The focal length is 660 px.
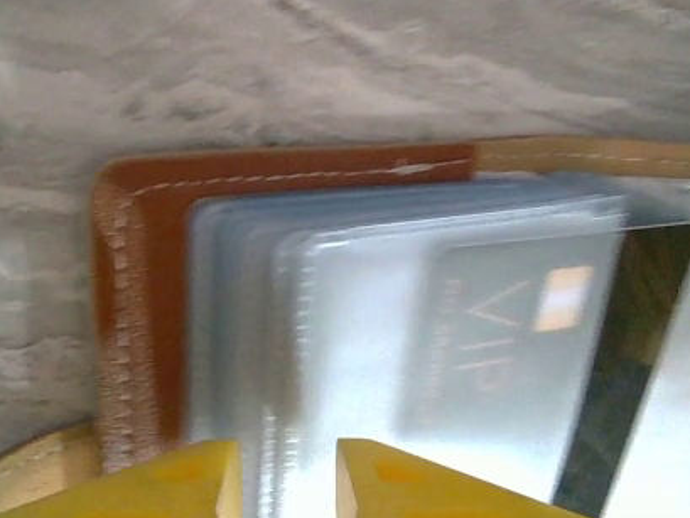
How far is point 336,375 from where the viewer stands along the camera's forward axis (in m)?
0.095

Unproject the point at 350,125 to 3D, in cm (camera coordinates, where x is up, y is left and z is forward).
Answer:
(1.9, -0.1, 9.6)

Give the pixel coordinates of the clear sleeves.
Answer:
(237, 328)

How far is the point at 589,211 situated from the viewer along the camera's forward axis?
103 millimetres

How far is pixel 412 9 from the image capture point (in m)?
0.092

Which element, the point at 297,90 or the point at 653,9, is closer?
the point at 297,90

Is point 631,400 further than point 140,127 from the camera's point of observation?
Yes

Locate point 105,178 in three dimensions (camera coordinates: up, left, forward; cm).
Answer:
(1.0, 3.0, 8.1)

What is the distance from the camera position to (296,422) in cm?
9.6

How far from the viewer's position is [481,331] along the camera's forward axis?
0.103 m

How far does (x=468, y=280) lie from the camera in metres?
0.099

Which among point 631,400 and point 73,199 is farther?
point 631,400

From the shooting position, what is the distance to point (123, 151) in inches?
3.26

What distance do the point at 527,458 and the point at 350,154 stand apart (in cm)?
6.3

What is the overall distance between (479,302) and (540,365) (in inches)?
0.74

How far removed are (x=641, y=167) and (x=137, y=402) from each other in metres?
0.090

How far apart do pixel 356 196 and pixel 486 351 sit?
3.2 centimetres

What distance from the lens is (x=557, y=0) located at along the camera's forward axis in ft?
0.335
